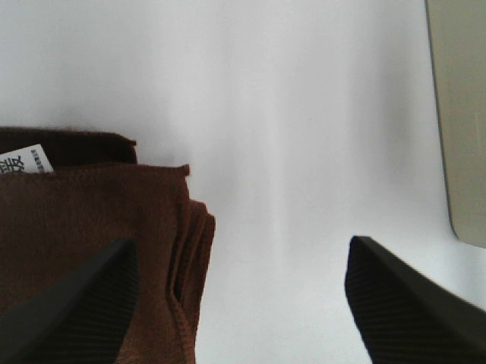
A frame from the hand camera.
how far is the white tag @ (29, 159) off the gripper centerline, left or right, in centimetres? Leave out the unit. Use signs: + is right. -9.7
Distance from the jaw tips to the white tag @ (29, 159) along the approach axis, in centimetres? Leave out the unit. 6.4
